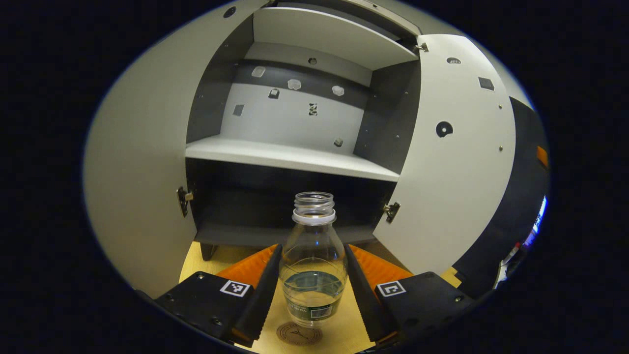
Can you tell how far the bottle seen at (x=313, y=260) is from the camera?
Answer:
Maybe 4.3 inches.
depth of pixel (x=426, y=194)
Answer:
Approximately 9.7 inches.
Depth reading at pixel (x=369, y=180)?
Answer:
Approximately 16.6 inches.
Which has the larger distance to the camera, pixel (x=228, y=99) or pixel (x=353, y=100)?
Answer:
pixel (x=353, y=100)
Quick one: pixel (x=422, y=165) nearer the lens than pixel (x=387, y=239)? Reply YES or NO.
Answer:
YES.
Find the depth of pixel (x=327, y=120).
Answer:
Around 19.0 inches.
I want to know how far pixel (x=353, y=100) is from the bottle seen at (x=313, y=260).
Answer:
About 21.6 inches, straight-line.
